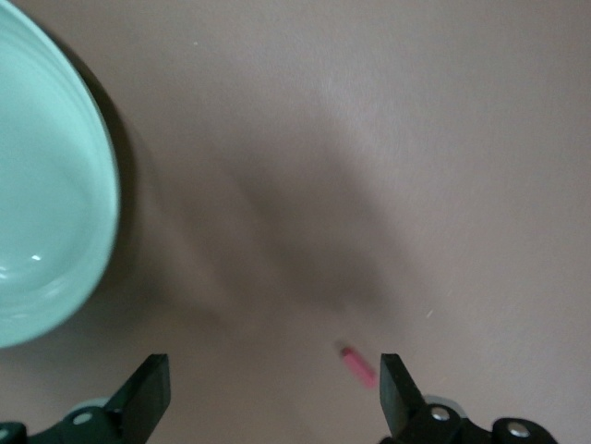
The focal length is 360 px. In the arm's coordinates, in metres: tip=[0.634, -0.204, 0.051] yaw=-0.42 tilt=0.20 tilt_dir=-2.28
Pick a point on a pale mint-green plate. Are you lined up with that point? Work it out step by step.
Pale mint-green plate: at (46, 185)
Where the gripper would land: (286, 304)
Error right in the image: about -0.134 m
Error up in the image: about 0.075 m
Image right, in the arm's axes = (cos(yaw), sin(yaw)) = (cos(-0.42), sin(-0.42)) = (0.913, -0.408)
Image up, in the arm's axes = (-sin(yaw), cos(yaw)) = (0.408, 0.913)
Move = error right * image right + error up * image up = -0.134 * (0.913, -0.408) + 0.075 * (0.408, 0.913) = (-0.092, 0.123) m
New position = tip + move = (0.634, -0.204) + (-0.092, 0.123) = (0.542, -0.081) m
Distance to move = sqrt((-0.092)^2 + 0.123^2) = 0.154 m
Lined up (within 0.02 m)? 0.154 >= 0.02, so no
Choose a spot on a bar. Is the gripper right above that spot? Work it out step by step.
Bar: at (357, 362)
Where the gripper would land: (286, 304)
Error right in the image: about 0.044 m
Error up in the image: about -0.039 m
Image right, in the arm's axes = (cos(yaw), sin(yaw)) = (cos(-0.42), sin(-0.42)) = (0.913, -0.408)
Image up, in the arm's axes = (-sin(yaw), cos(yaw)) = (0.408, 0.913)
Move = error right * image right + error up * image up = 0.044 * (0.913, -0.408) + (-0.039) * (0.408, 0.913) = (0.024, -0.054) m
New position = tip + move = (0.634, -0.204) + (0.024, -0.054) = (0.658, -0.258) m
Distance to move = sqrt(0.024^2 + (-0.054)^2) = 0.059 m
Lined up (within 0.02 m)? 0.059 >= 0.02, so no
